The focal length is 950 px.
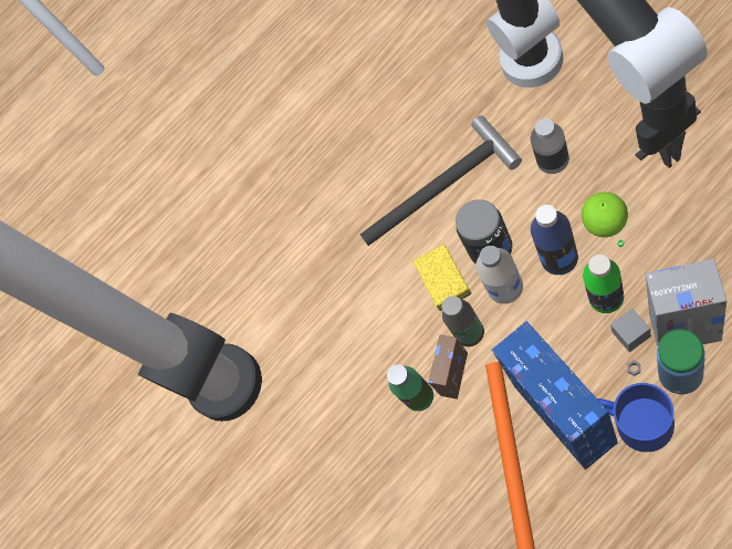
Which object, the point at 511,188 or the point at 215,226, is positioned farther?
the point at 215,226

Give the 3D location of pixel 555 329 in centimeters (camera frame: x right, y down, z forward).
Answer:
(29.4, 8.5, 147.2)

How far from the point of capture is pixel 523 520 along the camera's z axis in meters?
1.361

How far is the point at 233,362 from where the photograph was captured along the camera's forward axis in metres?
1.578

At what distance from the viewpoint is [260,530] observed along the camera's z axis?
1.498m

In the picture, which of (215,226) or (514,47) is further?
(215,226)

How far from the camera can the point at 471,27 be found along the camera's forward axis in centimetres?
172.0

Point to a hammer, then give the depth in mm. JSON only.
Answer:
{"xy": [516, 496], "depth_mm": 1375}

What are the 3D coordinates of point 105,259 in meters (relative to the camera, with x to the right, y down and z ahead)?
(-0.484, -0.028, 1.775)

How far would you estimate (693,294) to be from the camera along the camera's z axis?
4.097 feet

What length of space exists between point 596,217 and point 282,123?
62.9 cm

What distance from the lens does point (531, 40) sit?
153.0 cm

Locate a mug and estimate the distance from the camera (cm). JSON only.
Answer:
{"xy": [642, 416], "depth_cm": 138.3}

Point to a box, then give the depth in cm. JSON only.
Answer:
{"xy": [448, 366], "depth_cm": 141.4}

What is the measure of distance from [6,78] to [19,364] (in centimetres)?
65.8

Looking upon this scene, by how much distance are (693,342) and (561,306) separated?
251mm

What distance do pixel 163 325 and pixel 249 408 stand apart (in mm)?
266

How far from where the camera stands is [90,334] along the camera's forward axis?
1.295 m

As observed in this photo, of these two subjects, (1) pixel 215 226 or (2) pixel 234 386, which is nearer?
(2) pixel 234 386

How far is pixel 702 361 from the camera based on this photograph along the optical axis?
4.209ft

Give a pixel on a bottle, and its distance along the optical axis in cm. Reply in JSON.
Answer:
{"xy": [554, 240], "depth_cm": 138.9}
